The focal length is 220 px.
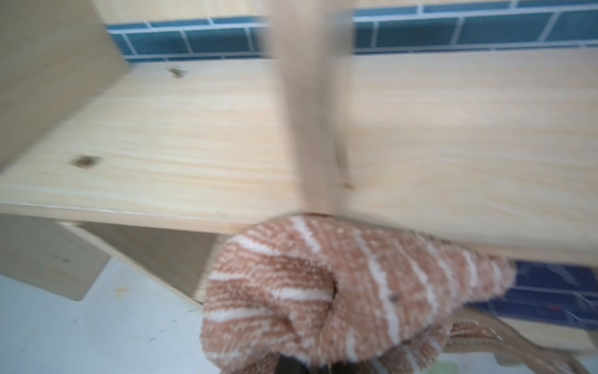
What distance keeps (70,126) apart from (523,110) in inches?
10.84

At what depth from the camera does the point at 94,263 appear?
0.348 metres

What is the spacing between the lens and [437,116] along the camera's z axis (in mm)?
120

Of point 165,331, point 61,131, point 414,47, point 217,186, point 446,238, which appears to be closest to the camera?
point 446,238

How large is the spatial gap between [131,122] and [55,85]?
5.4 cm

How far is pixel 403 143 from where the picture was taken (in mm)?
108

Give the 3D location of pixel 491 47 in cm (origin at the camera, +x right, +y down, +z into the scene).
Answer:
(32.1, -21.7, 36.2)

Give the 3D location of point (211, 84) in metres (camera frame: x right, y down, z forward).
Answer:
(-0.068, -0.075, 0.174)

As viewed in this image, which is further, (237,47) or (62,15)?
(237,47)

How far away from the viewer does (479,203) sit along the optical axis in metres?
0.084

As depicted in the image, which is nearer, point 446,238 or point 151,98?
point 446,238

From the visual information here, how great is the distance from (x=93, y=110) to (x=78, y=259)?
28.7 centimetres

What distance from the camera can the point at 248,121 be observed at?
0.449ft

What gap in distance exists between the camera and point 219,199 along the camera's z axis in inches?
3.89

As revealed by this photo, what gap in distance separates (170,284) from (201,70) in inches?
6.79

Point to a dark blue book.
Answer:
(549, 290)

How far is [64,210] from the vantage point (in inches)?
4.22

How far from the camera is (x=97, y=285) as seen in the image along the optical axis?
347 millimetres
